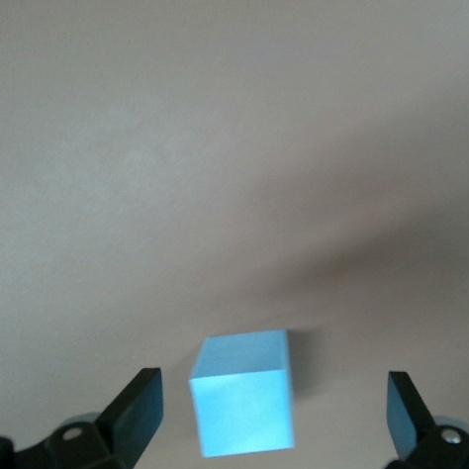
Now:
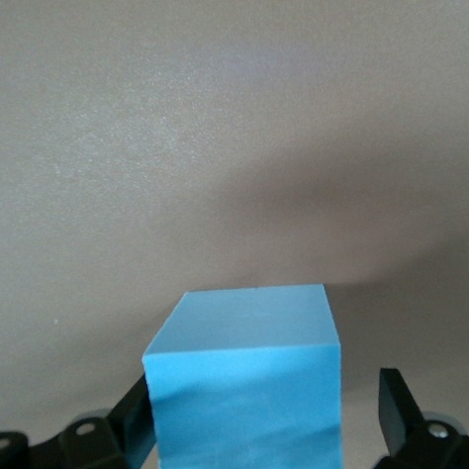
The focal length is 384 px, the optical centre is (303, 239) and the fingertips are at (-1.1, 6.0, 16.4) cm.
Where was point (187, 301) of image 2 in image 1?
[208, 343]
